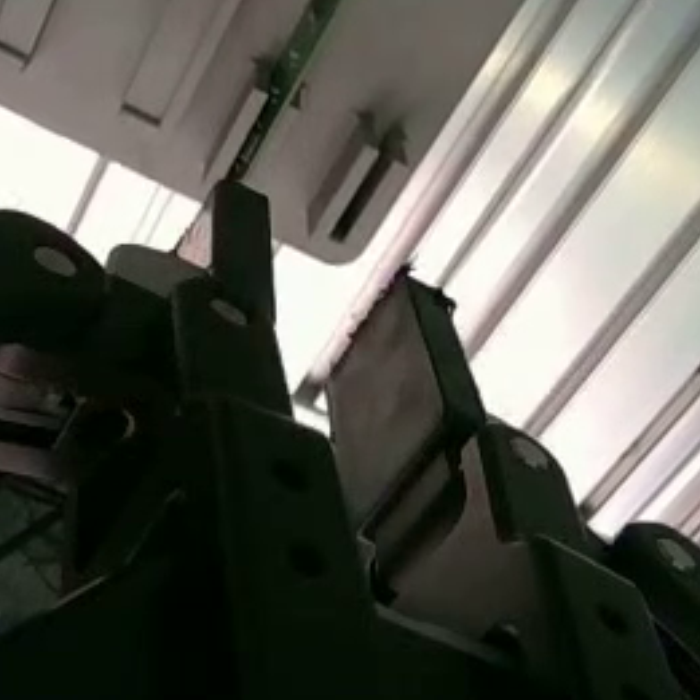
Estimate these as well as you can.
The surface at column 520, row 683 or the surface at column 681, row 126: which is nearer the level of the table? The surface at column 681, row 126.
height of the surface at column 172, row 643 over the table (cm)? 26 centimetres.
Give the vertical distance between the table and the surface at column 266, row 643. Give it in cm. 27 centimetres.
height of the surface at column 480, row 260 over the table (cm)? 0 centimetres.
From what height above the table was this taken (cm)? 32 centimetres.
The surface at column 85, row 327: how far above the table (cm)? 23 centimetres.
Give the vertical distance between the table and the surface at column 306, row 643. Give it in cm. 27 centimetres.
